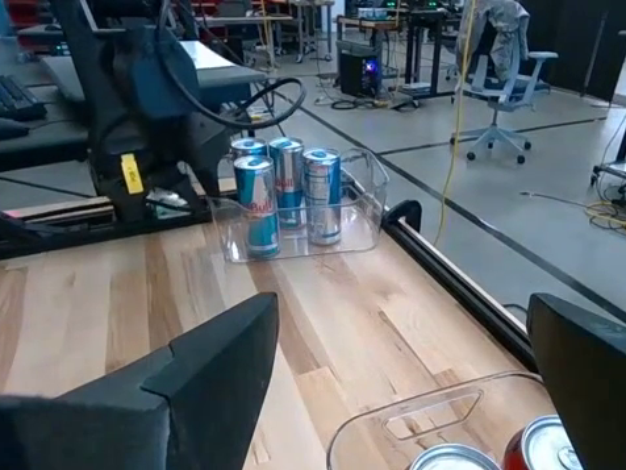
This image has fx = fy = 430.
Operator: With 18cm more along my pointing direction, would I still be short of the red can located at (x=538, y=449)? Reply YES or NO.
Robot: NO
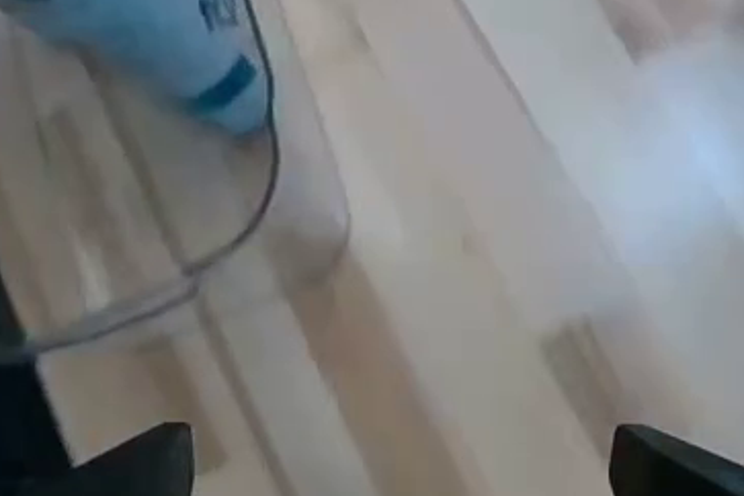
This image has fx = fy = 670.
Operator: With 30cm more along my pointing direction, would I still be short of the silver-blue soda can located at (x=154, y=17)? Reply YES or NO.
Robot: NO
